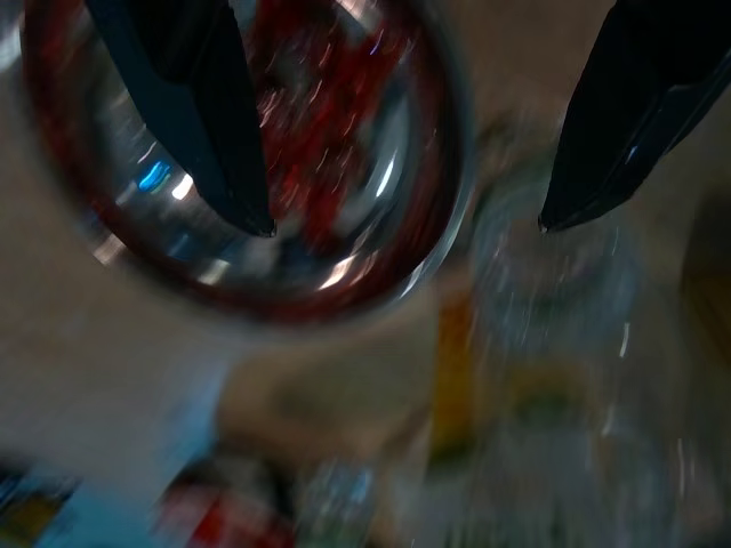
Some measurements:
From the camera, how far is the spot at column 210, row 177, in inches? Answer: 3.1 inches
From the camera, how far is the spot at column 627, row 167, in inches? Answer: 3.1 inches
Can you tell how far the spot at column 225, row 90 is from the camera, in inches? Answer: 3.0 inches
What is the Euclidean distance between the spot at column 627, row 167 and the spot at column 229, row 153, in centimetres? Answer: 6.8 centimetres
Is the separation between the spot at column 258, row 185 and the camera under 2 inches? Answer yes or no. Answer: no
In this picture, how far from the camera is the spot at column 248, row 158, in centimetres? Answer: 8.9 centimetres
